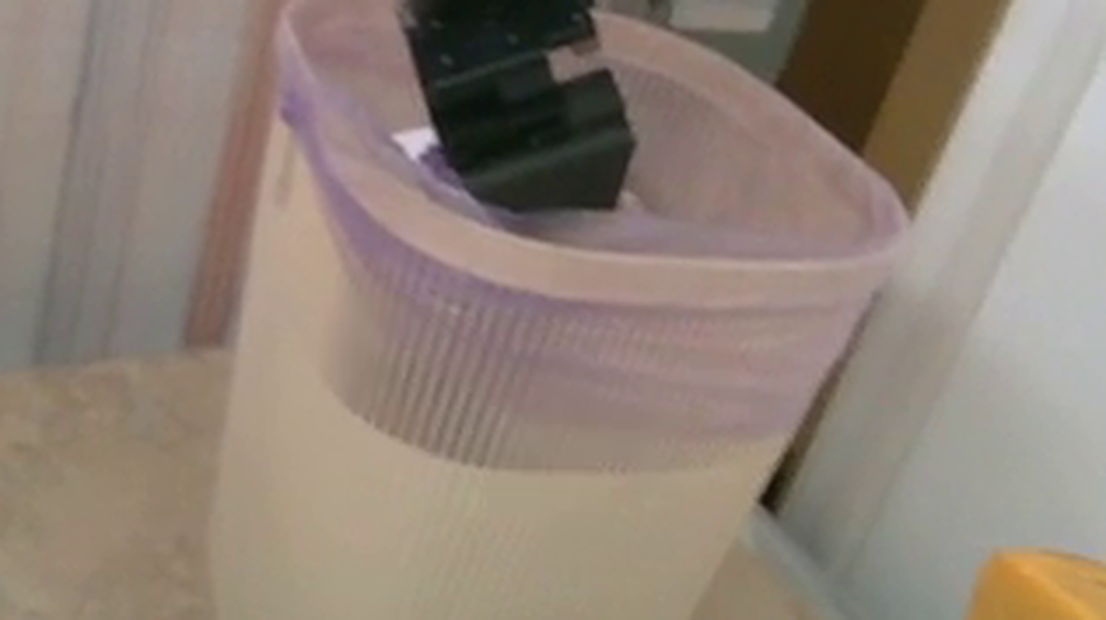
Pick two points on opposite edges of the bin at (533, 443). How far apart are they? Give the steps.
True size ≈ 24.5 cm
Edge pixels: (231, 368), (786, 445)
Size in pixels = √((786 − 231)² + (445 − 368)²) = 560 px
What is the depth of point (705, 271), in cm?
48.6
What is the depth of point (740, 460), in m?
0.56
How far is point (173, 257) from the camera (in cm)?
92.9
